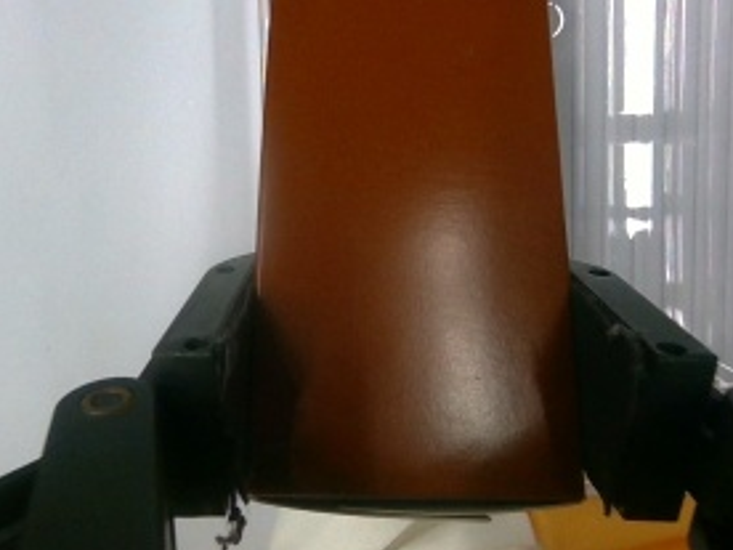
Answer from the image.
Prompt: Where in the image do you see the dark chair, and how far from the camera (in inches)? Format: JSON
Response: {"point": null, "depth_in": null}

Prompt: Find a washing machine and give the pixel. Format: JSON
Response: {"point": null}

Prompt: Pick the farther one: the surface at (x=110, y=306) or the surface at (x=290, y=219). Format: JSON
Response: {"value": "surface at (x=110, y=306)"}

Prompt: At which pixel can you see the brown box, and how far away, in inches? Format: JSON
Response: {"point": [410, 221], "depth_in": 3.6}

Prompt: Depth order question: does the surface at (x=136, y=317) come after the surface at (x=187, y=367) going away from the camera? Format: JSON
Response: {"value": true}

